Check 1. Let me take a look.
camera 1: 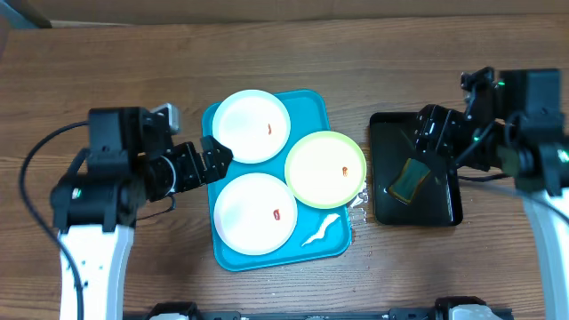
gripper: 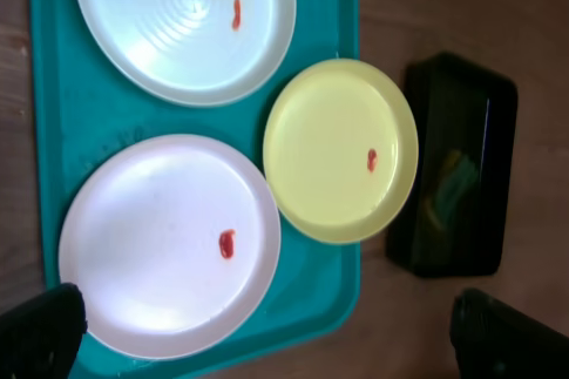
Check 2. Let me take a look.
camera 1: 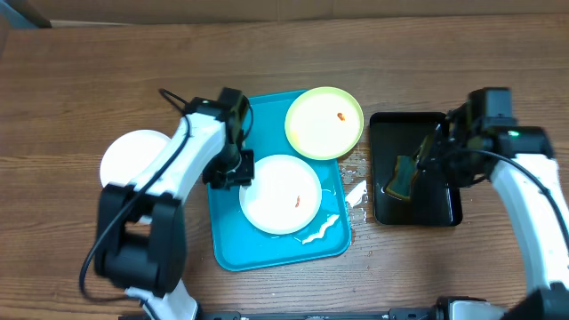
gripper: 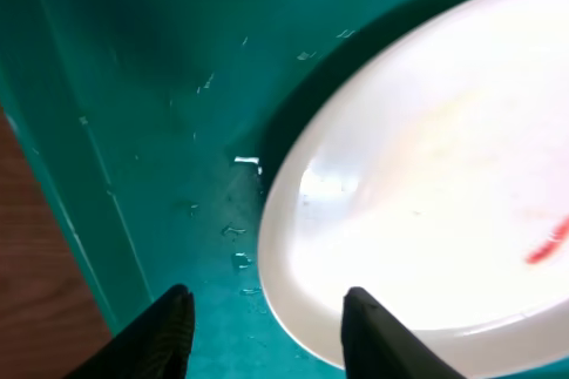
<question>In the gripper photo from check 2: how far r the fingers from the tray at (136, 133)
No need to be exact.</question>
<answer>Roughly 3 inches.</answer>
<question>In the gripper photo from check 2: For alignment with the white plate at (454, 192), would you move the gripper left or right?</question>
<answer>Looks like right.</answer>
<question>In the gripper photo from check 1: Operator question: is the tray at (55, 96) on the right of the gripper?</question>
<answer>No</answer>
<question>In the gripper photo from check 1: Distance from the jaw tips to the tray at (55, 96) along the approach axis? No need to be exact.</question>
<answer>Roughly 8 inches.</answer>
